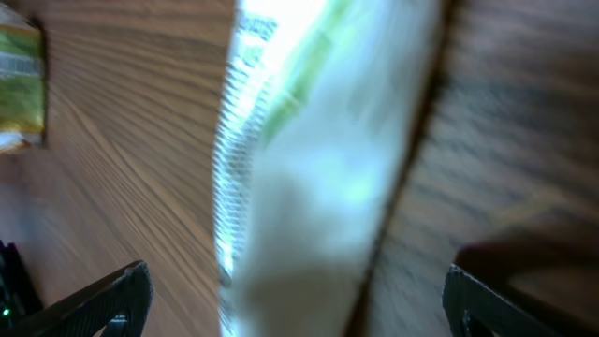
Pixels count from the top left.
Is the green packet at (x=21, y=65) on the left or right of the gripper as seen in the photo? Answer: From what I can see, left.
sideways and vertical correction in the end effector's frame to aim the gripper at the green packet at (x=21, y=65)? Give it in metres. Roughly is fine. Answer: Go 0.26 metres to the left and 0.04 metres up.
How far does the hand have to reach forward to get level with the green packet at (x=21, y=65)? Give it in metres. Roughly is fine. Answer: About 0.23 metres.
